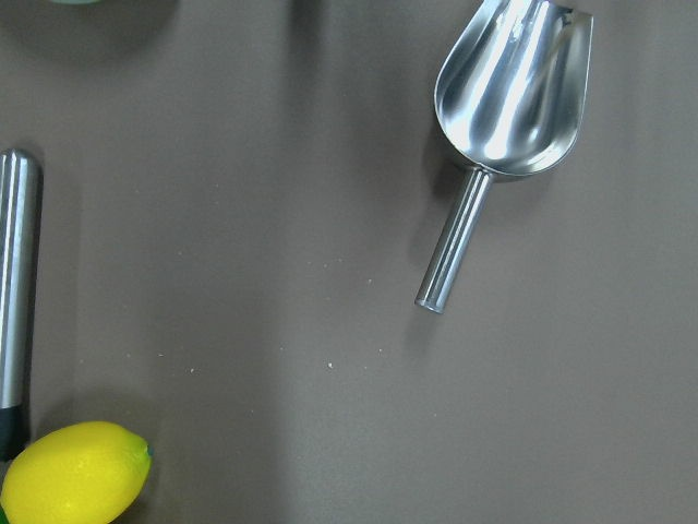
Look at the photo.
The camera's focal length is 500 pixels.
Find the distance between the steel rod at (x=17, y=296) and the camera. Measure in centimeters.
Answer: 34.9
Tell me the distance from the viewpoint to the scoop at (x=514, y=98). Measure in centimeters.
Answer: 34.4
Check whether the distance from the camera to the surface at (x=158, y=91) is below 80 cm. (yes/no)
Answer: yes
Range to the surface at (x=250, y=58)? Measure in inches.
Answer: 14.1
